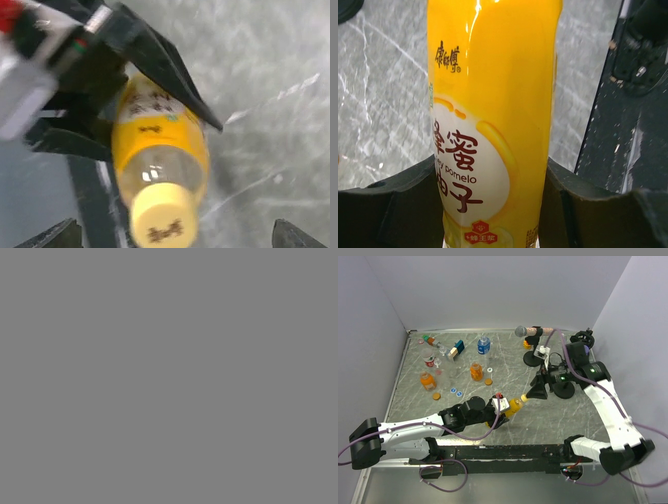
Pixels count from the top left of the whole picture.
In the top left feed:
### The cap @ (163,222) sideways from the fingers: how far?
left: 0.006 m

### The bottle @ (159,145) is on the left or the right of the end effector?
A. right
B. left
B. left

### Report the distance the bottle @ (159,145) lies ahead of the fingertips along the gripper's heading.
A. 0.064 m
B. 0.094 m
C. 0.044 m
A. 0.064 m

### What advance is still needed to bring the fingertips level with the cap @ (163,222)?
0.014 m

